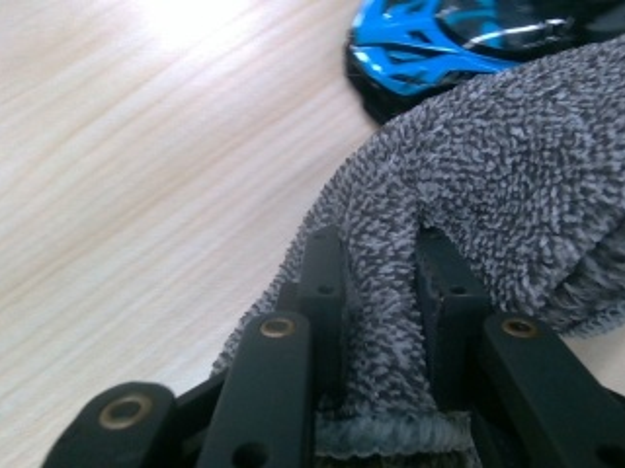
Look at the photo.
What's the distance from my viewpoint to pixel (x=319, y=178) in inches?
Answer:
6.0
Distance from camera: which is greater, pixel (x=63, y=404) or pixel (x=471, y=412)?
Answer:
pixel (x=63, y=404)
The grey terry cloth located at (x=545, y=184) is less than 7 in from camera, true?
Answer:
Yes.
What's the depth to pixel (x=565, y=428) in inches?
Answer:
1.9
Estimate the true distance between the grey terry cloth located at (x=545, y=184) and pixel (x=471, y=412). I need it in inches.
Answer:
1.7
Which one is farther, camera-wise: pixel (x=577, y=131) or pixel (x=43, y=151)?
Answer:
pixel (x=43, y=151)
